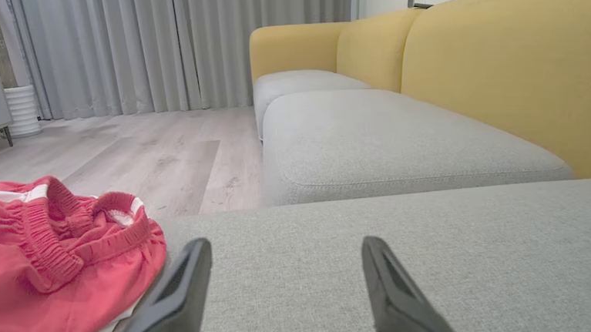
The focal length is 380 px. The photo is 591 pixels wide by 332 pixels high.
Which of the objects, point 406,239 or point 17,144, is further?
point 17,144

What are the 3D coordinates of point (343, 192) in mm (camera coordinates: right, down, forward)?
(80, 46, 635)

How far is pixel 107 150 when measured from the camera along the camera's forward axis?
7.729 feet

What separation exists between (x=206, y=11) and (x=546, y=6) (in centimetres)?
316.4

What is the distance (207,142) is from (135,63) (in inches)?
67.05

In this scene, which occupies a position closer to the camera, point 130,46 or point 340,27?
point 340,27

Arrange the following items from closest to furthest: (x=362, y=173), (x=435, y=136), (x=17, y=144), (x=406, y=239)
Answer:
(x=406, y=239), (x=362, y=173), (x=435, y=136), (x=17, y=144)

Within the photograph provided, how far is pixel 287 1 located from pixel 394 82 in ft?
7.242

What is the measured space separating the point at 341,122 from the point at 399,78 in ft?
3.091

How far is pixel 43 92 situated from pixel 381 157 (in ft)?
12.669

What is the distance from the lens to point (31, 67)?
11.406 feet

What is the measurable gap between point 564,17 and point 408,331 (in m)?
0.984

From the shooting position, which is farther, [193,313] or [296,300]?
[296,300]

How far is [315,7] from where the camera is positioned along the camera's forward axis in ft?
12.043

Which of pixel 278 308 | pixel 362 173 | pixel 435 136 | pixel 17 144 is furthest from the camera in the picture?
pixel 17 144

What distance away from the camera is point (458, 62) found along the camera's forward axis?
123.8 cm

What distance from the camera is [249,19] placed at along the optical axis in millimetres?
3622

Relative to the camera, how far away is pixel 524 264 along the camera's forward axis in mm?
292

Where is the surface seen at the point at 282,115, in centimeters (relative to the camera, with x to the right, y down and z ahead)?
(-4.1, -15.4, 119.6)

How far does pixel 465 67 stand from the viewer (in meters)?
1.191

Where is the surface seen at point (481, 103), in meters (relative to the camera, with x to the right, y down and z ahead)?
(0.525, -0.174, 1.106)

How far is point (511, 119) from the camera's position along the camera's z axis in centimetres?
96.7

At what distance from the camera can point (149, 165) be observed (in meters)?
1.983
